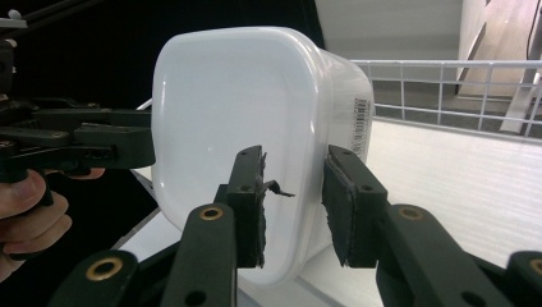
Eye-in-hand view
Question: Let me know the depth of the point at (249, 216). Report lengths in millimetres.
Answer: That's 74 mm.

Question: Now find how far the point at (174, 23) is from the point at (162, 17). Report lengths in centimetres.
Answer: Looks like 5.0 cm.

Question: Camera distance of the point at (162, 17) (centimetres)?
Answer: Roughly 108.6 cm.

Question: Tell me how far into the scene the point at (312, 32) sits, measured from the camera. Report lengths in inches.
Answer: 67.1 in or so.

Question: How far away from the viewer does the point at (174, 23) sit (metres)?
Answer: 1.124 m.

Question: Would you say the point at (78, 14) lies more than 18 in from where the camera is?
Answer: yes

